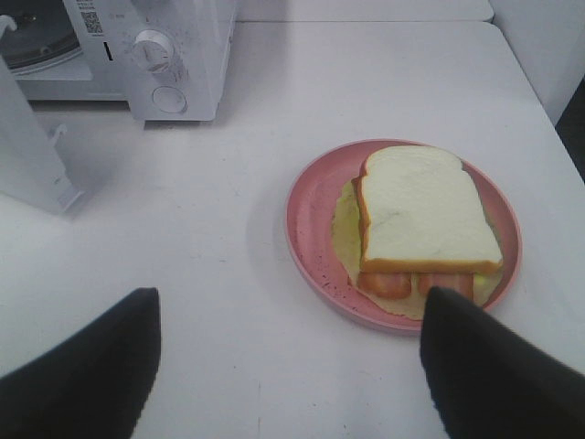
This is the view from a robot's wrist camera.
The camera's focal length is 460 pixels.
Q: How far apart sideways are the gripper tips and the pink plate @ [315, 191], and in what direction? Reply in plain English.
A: I'd say 3.0 centimeters right.
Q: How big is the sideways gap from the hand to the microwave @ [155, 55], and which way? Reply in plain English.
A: From here, 12.2 centimeters left.
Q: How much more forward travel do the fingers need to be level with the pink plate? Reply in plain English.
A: Something like 33.3 centimeters.
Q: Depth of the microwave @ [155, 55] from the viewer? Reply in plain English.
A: Roughly 43.7 centimeters from the viewpoint.
